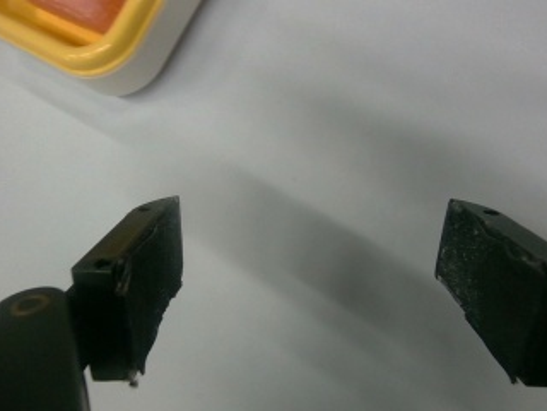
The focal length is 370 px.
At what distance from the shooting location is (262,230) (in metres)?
0.151

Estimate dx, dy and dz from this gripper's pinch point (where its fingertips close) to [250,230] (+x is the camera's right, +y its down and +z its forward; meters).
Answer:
(-0.018, 0.004, 0.040)

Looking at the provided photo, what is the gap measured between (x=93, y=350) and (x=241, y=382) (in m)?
0.087

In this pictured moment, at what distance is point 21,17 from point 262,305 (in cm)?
15.4

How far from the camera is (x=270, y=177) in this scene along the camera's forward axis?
154mm

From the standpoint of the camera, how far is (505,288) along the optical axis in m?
0.075

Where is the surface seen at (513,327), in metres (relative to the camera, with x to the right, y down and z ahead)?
(0.047, 0.024, 0.073)

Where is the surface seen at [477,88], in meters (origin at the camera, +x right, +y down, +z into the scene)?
(0.081, -0.046, 0.146)

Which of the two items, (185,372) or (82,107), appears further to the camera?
(82,107)

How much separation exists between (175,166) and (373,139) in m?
0.085

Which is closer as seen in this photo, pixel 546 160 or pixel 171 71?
pixel 546 160

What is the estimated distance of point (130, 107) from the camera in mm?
171

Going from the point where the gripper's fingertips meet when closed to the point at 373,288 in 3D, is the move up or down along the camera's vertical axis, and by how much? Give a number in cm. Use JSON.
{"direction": "down", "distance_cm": 2.5}

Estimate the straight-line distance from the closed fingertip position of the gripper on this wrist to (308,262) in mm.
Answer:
38

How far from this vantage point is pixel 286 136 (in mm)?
156

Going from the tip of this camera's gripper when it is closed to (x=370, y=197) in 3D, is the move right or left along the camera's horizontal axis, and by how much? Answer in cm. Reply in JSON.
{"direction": "right", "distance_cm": 2.9}

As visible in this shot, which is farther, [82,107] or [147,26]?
[82,107]

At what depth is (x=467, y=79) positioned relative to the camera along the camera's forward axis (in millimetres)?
147

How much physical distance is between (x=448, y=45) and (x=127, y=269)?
149 mm

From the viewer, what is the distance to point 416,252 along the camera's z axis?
0.140 metres

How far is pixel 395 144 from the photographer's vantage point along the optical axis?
0.484ft

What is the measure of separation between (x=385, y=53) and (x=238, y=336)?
0.426ft

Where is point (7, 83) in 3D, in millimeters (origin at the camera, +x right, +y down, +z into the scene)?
(-134, -62, 186)

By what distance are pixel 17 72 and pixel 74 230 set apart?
0.090m

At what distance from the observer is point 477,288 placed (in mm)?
84
